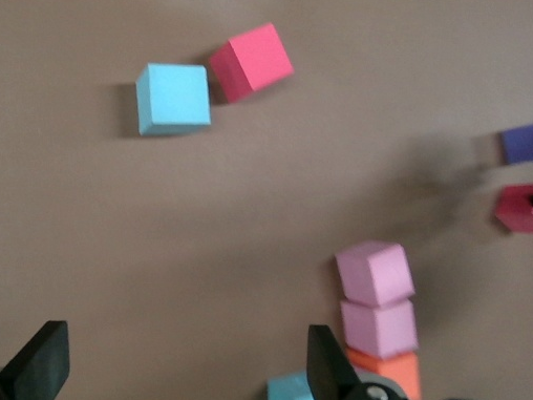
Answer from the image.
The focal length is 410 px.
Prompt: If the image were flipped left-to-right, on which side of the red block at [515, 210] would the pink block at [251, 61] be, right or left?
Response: right

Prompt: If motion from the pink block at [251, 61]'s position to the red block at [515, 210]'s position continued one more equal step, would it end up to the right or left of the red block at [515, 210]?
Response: right

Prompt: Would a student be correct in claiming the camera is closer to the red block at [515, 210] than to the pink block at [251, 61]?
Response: no

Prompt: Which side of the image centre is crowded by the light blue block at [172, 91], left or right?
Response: left

